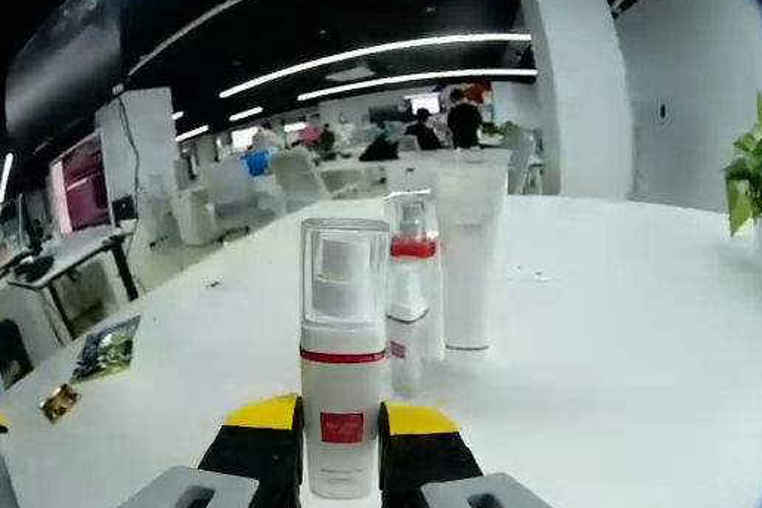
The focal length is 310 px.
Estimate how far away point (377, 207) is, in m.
0.941
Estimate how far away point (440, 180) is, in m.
0.210
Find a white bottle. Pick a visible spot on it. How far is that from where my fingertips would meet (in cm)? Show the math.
Where the fingertips would meet: at (365, 383), depth ≈ 12.8 cm
White bottle: at (343, 365), depth ≈ 9.3 cm
Ahead = object depth − fingertip depth = 9.3 − 12.8 = -3.5 cm
Right of the fingertips ≈ -1.0 cm
Down from the fingertips ≈ -2.2 cm
Distance = √(ahead² + right² + down²) = √((-3.5)² + (-1.0)² + (-2.2)²) = 4.3 cm
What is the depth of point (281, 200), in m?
2.525
